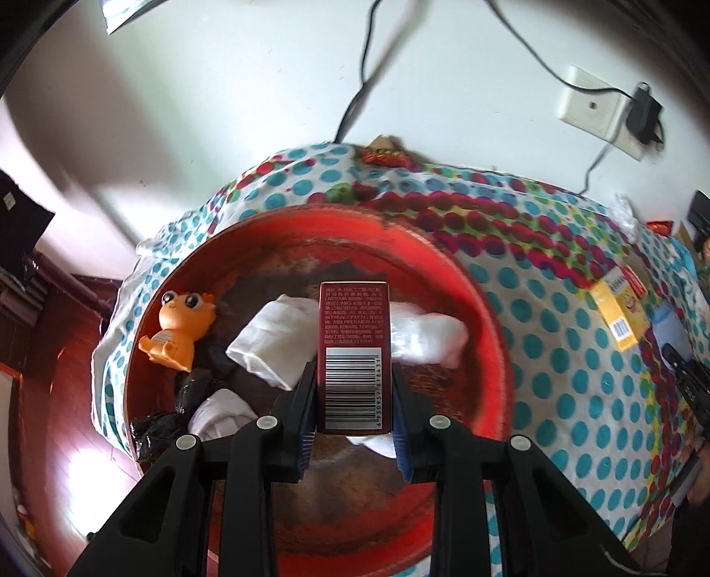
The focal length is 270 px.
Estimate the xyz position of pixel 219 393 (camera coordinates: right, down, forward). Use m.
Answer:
(-0.103, 0.071, 0.184)

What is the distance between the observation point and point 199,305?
8.29 inches

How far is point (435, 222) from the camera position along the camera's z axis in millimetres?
277

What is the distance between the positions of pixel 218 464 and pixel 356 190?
0.292m

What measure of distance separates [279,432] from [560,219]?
0.392 m

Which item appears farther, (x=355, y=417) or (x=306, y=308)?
(x=306, y=308)

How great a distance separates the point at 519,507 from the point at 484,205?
0.322 m

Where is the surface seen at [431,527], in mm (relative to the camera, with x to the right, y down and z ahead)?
(52, 153, 133)

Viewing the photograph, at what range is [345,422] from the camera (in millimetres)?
93

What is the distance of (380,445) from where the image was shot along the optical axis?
155 millimetres

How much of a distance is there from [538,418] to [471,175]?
0.302 meters

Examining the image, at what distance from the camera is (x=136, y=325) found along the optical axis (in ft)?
1.349

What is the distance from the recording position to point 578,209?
28.7cm

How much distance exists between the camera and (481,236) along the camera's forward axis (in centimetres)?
26.7

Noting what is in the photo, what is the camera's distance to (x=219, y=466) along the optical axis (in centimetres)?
6.0

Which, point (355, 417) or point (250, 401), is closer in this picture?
point (355, 417)

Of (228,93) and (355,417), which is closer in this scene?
(355,417)
